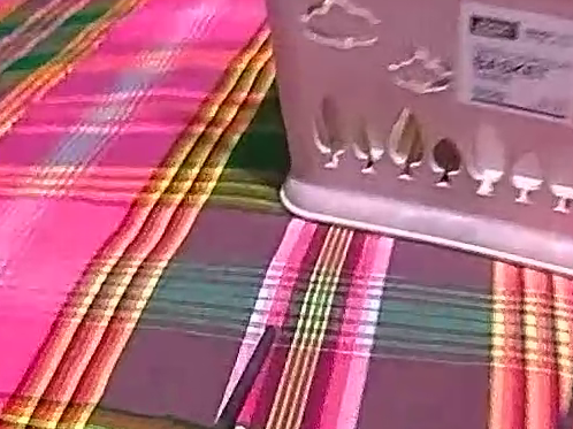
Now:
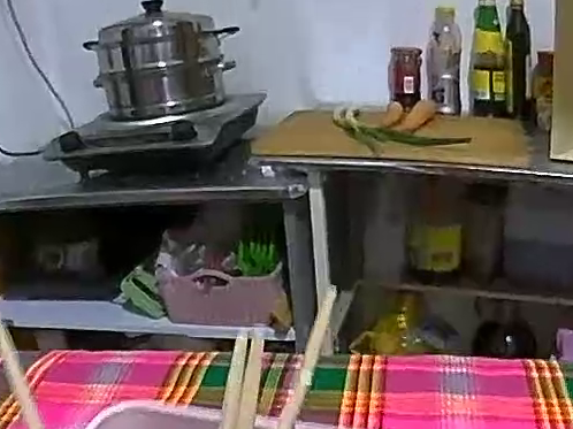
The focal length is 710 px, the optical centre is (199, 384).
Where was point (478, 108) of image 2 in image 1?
out of view
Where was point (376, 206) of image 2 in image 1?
out of view
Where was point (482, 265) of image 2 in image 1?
hidden
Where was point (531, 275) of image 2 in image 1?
out of view
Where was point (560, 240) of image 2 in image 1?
out of view
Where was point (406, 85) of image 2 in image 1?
out of view
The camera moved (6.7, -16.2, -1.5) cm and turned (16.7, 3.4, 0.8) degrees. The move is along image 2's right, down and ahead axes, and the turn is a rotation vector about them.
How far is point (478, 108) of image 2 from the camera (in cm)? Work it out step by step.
In image 1: out of view, so can't triangulate
Depth ≈ 125.9 cm
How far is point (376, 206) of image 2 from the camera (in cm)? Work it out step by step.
In image 1: out of view, so can't triangulate
Depth ≈ 134.3 cm
